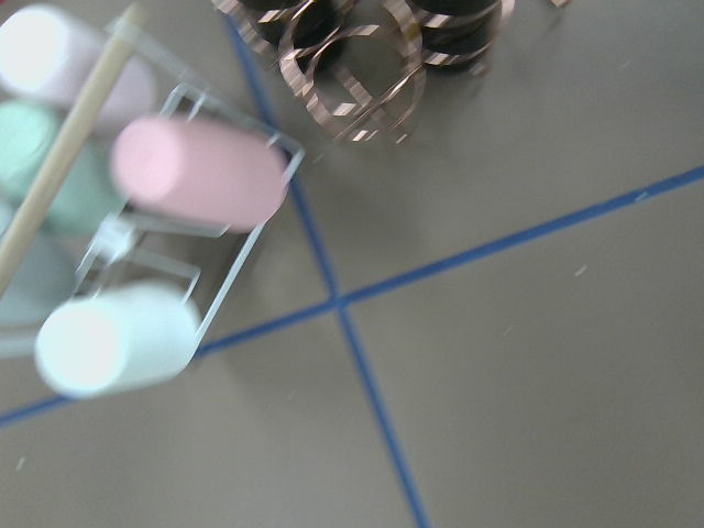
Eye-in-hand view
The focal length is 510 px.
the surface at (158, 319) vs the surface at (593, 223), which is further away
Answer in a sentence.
That's the surface at (593, 223).
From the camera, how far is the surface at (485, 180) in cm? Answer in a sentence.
The surface at (485, 180) sits about 43.2 cm away.
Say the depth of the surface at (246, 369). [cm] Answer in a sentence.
Its depth is about 45.8 cm.
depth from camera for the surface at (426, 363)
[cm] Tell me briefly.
Close to 43.4 cm.
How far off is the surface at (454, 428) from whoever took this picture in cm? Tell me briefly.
42.8 cm or so.
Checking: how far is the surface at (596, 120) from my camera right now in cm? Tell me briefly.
41.9 cm.
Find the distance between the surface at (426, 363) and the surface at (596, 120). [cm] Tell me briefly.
Around 24.5 cm.
